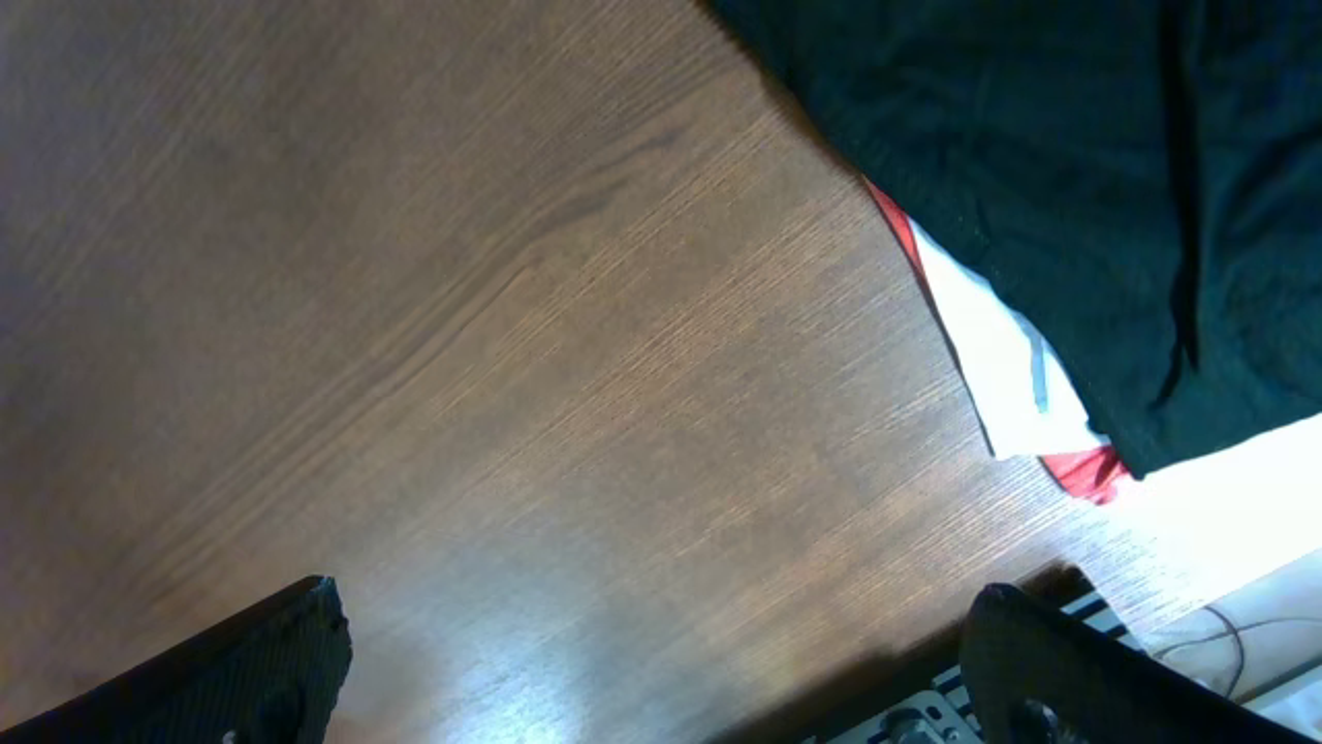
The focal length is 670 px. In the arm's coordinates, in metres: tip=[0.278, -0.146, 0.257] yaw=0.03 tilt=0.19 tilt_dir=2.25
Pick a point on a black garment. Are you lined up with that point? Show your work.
Black garment: at (1085, 135)
Going straight down, the gripper lands at: (717, 296)
Error right in the picture: about 0.158 m
Error up in the picture: about 0.079 m
Picture right, in the arm's axes = (cos(yaw), sin(yaw)) = (cos(0.03), sin(0.03)) = (1.000, 0.030)
Picture up, in the arm's axes = (-sin(yaw), cos(yaw)) = (-0.030, 1.000)
Move = error right * picture right + error up * picture up = 0.158 * (1.000, 0.030) + 0.079 * (-0.030, 1.000) = (0.156, 0.084) m
Target = tip + move = (0.278, -0.146) + (0.156, 0.084) = (0.434, -0.062) m
Distance to move = sqrt(0.156^2 + 0.084^2) = 0.177 m
Lined up (within 0.02 m)? 0.177 >= 0.02, so no
